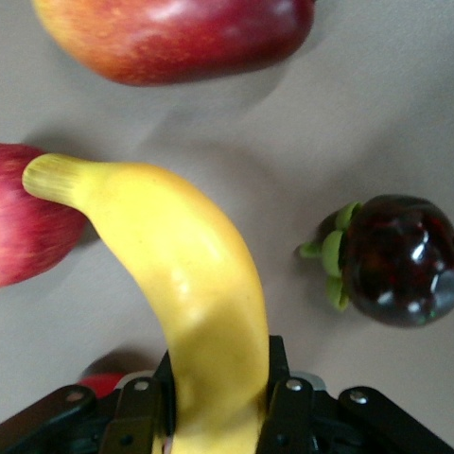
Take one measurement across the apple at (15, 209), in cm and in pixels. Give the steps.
Physical size: about 6.4 cm
Opposite edges: (15, 145), (15, 282)
Apparent size = 282 - 145 = 137 px
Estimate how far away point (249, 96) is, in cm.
19.1
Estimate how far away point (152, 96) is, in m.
0.196
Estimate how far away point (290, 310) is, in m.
0.218
